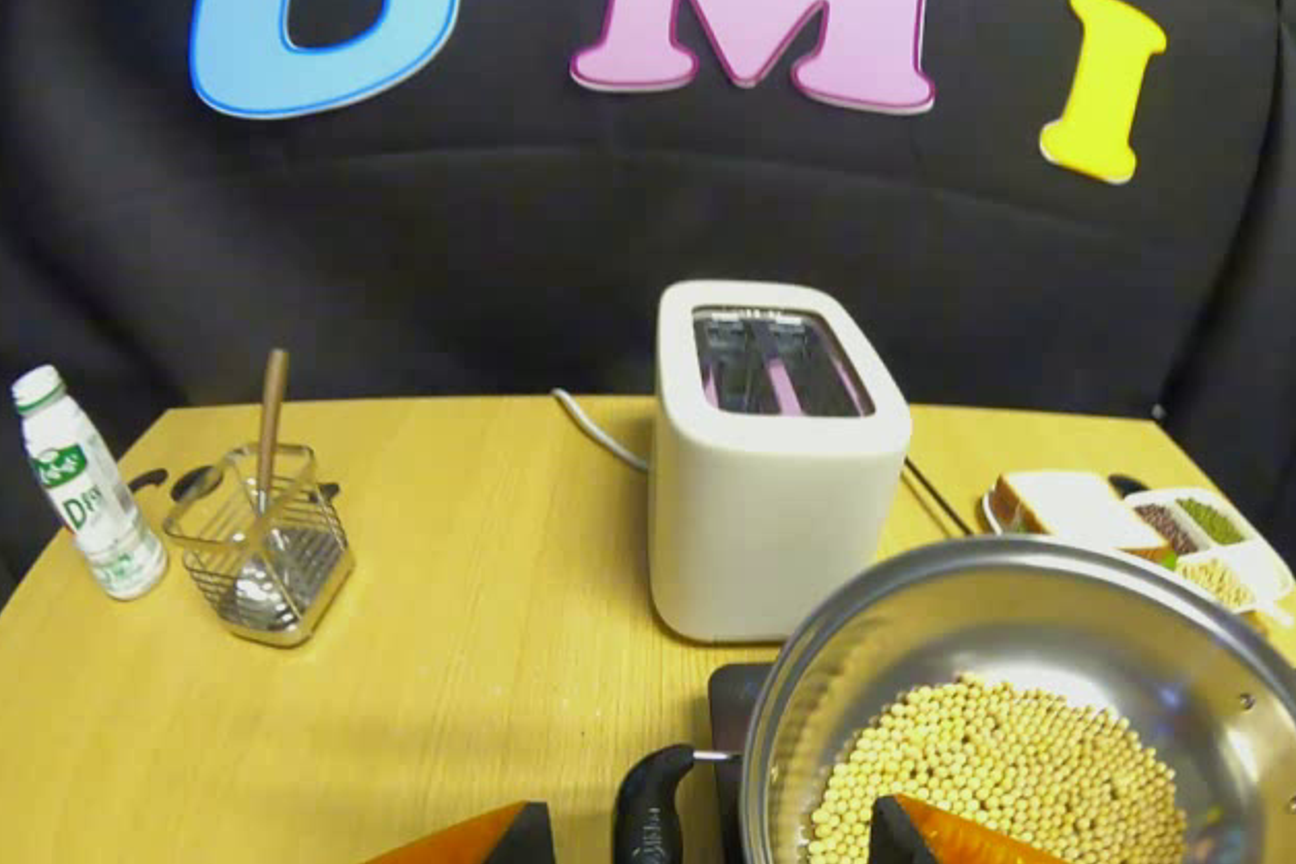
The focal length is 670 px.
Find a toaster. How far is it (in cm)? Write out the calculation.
Location: (774, 460)
Opposite edges: (651, 457), (900, 470)
Span in the image = √((900 - 651)² + (470 - 457)²) = 249 px
Actual span ≈ 11.5 cm
Distance from the camera = focal length × actual span / span in the image = 670 × 11.5 / 249 = 30.9 cm
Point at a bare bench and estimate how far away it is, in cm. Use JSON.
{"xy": [217, 749], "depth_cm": 24.3}
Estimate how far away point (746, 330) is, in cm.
41.9
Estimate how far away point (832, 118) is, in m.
0.57
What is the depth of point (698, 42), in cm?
49.4
